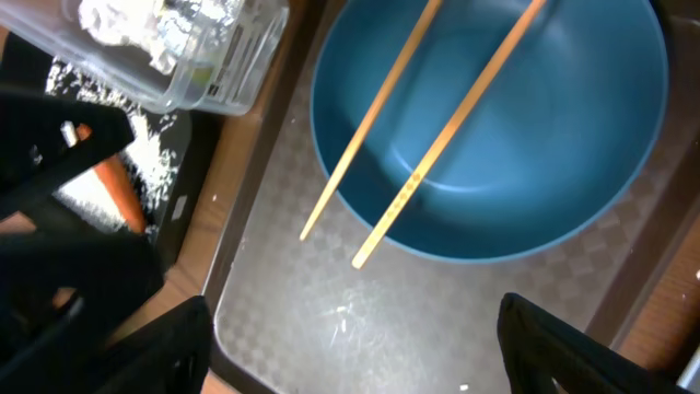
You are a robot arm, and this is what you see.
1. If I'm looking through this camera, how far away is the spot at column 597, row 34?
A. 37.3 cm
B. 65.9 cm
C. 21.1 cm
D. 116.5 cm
C. 21.1 cm
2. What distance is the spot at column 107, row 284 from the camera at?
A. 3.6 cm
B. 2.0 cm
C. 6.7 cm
C. 6.7 cm
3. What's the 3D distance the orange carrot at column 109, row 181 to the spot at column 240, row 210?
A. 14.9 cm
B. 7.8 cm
A. 14.9 cm
